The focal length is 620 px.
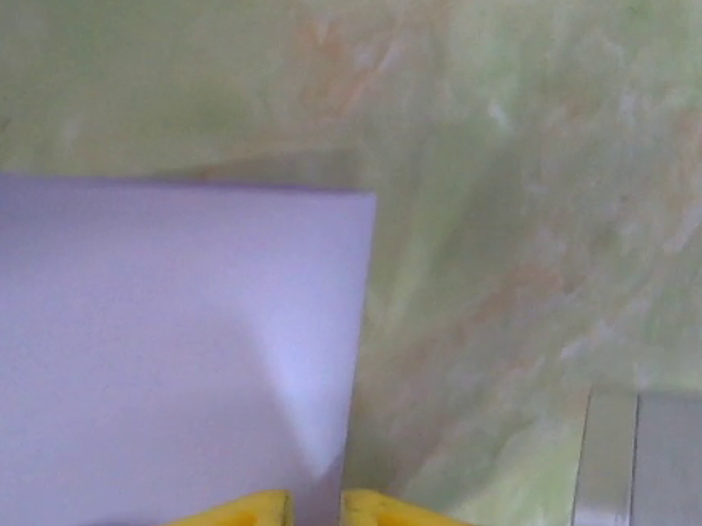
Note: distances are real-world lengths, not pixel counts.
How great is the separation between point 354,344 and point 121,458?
75 mm

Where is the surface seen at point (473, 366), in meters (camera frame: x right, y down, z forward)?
(0.044, 0.038, 0.227)

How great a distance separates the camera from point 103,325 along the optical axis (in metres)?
0.140

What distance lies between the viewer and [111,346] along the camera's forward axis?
14.2 centimetres

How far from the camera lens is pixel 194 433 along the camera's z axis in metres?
0.160

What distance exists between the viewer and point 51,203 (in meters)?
0.129

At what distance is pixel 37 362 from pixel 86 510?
4.1 centimetres

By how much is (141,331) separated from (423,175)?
0.098m

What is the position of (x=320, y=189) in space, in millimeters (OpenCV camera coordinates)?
(-9, -20, 173)

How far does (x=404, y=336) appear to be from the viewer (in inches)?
7.99

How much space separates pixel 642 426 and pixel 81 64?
133 millimetres

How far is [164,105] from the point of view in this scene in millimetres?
141

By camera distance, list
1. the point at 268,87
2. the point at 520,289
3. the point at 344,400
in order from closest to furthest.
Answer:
the point at 268,87 < the point at 344,400 < the point at 520,289

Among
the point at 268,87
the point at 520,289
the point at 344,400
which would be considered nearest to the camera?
the point at 268,87

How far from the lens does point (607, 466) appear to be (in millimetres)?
114

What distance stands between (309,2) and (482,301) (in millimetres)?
117

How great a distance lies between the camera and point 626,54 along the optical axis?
25.5cm

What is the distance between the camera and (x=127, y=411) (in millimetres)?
147

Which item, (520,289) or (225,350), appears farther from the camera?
(520,289)

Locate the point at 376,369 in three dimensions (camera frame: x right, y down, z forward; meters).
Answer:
(0.008, 0.034, 0.197)

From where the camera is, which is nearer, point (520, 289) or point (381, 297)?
point (381, 297)

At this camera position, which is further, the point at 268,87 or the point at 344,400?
the point at 344,400

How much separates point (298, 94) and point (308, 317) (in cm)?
6.1
